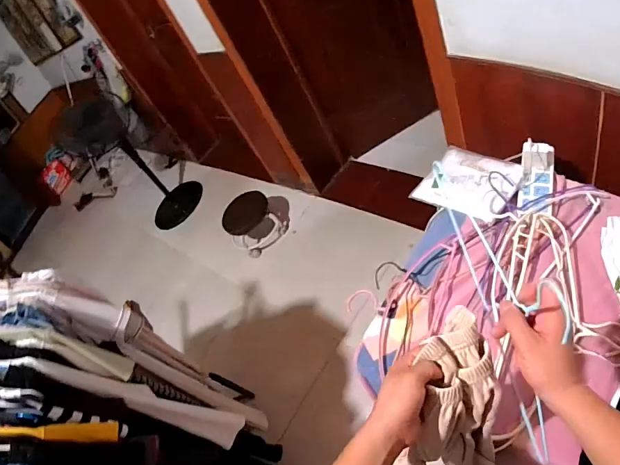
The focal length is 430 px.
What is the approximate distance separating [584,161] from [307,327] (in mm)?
1357

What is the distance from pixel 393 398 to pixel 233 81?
1.69 metres

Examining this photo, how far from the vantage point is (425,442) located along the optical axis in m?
0.44

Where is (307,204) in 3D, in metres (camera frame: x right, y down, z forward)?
(-0.017, -0.145, 2.262)

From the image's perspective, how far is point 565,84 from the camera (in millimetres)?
827

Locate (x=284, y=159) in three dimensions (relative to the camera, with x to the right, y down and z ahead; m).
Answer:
(-0.133, -0.364, 2.104)

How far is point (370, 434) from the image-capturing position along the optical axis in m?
0.38

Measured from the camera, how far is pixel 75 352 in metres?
0.77

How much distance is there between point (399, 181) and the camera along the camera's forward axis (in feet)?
7.45

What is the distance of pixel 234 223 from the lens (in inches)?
88.07

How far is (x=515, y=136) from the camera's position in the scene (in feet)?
3.50

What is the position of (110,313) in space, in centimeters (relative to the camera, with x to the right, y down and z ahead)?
(-47.3, 15.8, 90.8)

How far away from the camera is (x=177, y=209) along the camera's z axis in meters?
2.84

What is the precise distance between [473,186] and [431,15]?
0.47 m

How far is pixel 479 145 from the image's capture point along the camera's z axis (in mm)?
1179

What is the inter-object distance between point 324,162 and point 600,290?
1.73 meters
